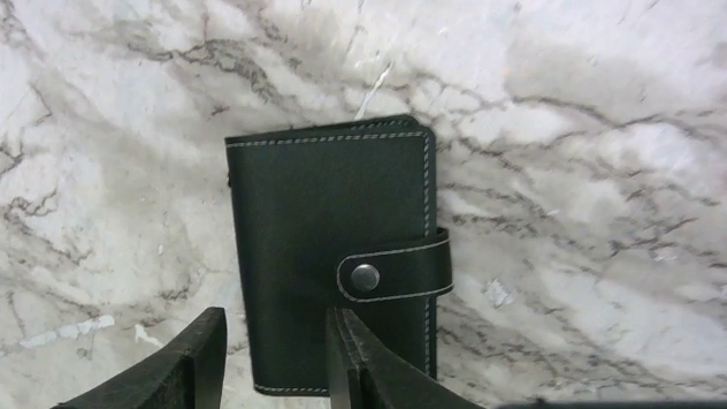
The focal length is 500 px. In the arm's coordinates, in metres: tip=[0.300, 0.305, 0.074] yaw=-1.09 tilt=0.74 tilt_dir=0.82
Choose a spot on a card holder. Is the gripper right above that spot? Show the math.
Card holder: pixel (342, 245)
Spot straight below the gripper: (314, 282)
Offset right in the image ≈ 0.010 m
Offset up in the image ≈ 0.015 m
Image right, in the arm's axes = (cos(yaw), sin(yaw)) = (cos(-1.09), sin(-1.09)) = (0.462, -0.887)
Image up, in the arm's axes = (-sin(yaw), cos(yaw)) = (0.887, 0.462)
Move = offset right × image right + offset up × image up = 0.010 × (0.462, -0.887) + 0.015 × (0.887, 0.462) = (0.018, -0.002) m
Goal = tip + move = (0.300, 0.305) + (0.018, -0.002) = (0.318, 0.303) m
Length of the move = √(0.018² + (-0.002)²) = 0.018 m
Lined up (within 0.02 m)? 0.018 < 0.02, so yes
